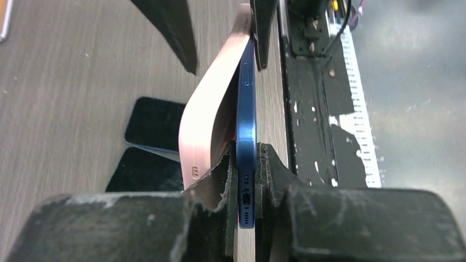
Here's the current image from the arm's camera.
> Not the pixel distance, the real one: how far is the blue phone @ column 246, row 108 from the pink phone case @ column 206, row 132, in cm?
2.0 cm
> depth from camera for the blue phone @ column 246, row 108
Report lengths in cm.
10.8 cm
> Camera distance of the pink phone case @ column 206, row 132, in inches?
3.8 in
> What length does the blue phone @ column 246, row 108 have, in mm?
90 mm
